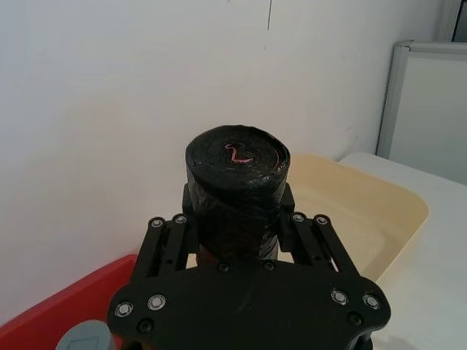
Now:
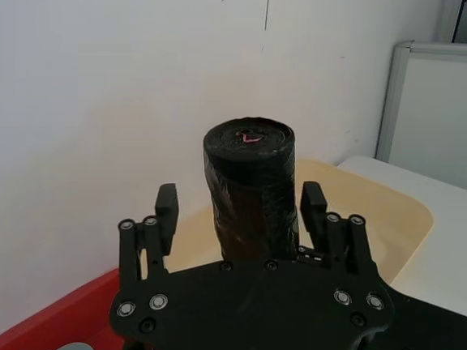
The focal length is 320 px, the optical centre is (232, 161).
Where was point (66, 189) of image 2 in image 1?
[81, 178]
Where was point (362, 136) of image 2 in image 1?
[363, 133]
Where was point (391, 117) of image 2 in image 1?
[391, 114]
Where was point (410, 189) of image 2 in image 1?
[409, 184]
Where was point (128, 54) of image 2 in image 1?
[139, 52]
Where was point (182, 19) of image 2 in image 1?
[190, 19]
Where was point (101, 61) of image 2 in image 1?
[115, 58]
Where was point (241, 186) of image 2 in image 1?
moved
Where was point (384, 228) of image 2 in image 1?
[382, 220]
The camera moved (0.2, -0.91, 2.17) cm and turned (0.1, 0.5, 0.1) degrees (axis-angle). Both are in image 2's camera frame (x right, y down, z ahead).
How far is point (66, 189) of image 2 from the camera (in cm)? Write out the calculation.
Same point in image 1: (81, 178)
Lens distortion: small
Corrected for the turn = (81, 178) rotated by (-0.1, -0.5, -0.1) degrees = (78, 179)
Shift in x = 78 − 66 = 12 px
Pixels from centre = 78 − 232 = -154 px
Depth = (focal length × move right − pixels from centre × move ahead) / shift = (320 × 0.2 − (-154) × 2.17) / 12 = (64 − (-334.18)) / 12 = 398.18 / 12 = 33.2 cm
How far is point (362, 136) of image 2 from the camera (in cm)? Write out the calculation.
Same point in image 1: (363, 133)
Lens distortion: small
Corrected for the turn = (363, 133) rotated by (-0.1, -0.5, -0.1) degrees = (360, 133)
Shift in y = 133 − 136 = -3 px, too small to triangulate
Depth by eye ≈ 82.6 cm
